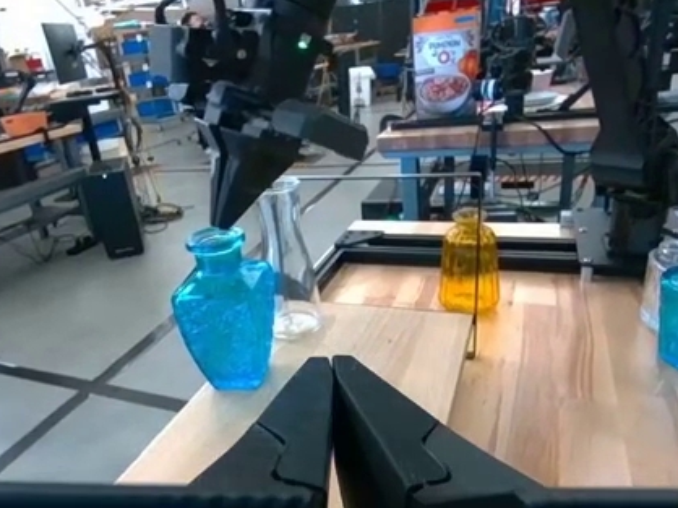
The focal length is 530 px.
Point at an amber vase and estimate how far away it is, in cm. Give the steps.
Pixel: (469, 244)
Endpoints: (441, 261), (497, 261)
Size in the image = 497 - 441 = 56 px
Real size ≈ 5.8 cm
Distance from the camera = focal length * real size / size in the image = 530 * 5.8 / 56 = 54.9 cm
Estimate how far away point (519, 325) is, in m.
0.557
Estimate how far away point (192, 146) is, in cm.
592.8
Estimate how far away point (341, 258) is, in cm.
75.1
